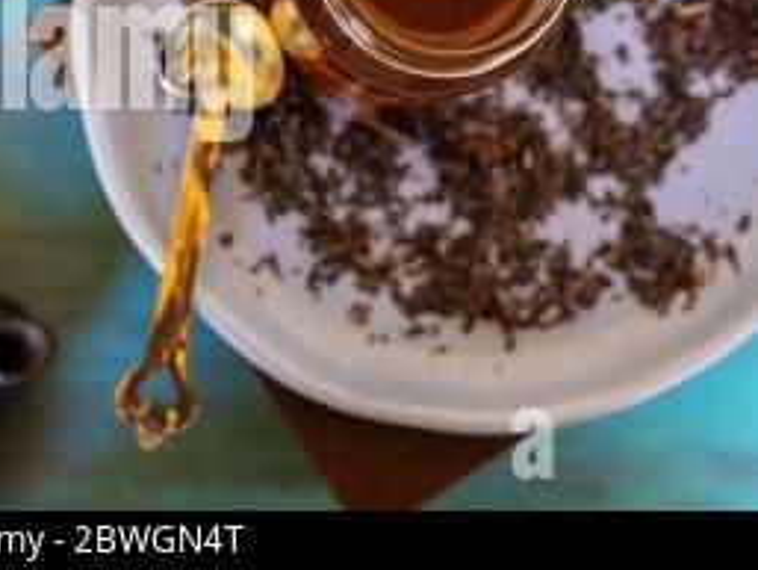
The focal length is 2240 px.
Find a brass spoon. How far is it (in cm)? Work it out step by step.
Location: (216, 87)
Opposite edges: (145, 447), (234, 4)
Apparent size = √((234 - 145)² + (447 - 4)²) = 452 px
Actual size ≈ 11.3 cm
Depth = focal length · actual size / apparent size = 2240 · 11.3 / 452 = 56.0 cm
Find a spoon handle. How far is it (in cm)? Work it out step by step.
Location: (175, 302)
Opposite edges: (148, 450), (207, 113)
Apparent size = √((207 - 148)² + (450 - 113)²) = 342 px
Actual size ≈ 8.5 cm
Depth = focal length · actual size / apparent size = 2240 · 8.5 / 342 = 55.7 cm
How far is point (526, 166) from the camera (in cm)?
56.9
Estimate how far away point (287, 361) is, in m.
0.559
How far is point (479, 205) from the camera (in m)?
0.570
